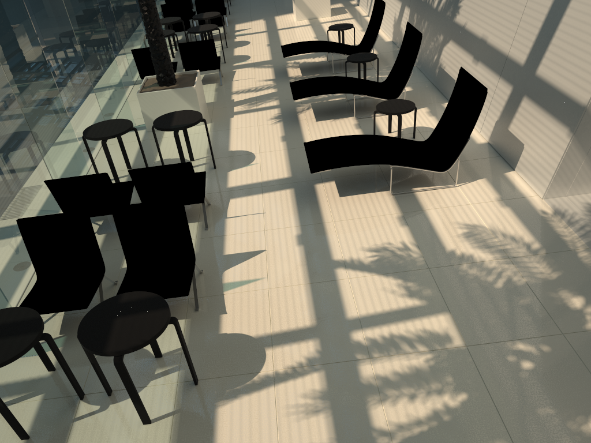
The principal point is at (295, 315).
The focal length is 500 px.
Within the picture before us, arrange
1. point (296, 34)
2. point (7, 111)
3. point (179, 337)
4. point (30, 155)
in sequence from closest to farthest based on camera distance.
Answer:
1. point (179, 337)
2. point (7, 111)
3. point (30, 155)
4. point (296, 34)

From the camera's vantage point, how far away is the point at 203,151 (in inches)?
312

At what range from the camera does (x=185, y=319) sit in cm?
488

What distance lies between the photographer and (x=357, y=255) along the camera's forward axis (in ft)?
17.7

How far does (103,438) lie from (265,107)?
7.20m

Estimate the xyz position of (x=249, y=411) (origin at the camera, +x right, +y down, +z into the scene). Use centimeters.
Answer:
(-37, 76, 396)

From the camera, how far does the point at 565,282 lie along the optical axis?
4.75m

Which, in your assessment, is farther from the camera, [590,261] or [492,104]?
[492,104]

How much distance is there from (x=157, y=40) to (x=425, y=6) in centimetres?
525

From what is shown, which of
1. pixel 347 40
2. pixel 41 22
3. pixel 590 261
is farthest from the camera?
pixel 347 40

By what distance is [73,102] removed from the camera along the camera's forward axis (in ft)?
24.7

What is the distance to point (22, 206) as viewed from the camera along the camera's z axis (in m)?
5.68

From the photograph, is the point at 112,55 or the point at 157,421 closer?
the point at 157,421

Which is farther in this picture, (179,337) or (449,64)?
(449,64)

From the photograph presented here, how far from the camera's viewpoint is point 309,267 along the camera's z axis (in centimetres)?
532

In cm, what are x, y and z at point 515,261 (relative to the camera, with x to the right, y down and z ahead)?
(221, -54, 506)

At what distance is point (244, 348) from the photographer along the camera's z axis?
14.8 feet

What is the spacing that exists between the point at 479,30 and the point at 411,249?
4460 millimetres

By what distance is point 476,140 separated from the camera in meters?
7.27

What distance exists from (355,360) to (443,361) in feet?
2.36

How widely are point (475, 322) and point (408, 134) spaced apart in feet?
14.0

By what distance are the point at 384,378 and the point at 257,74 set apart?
351 inches

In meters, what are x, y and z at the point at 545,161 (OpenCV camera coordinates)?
(2.90, -1.79, 5.84)
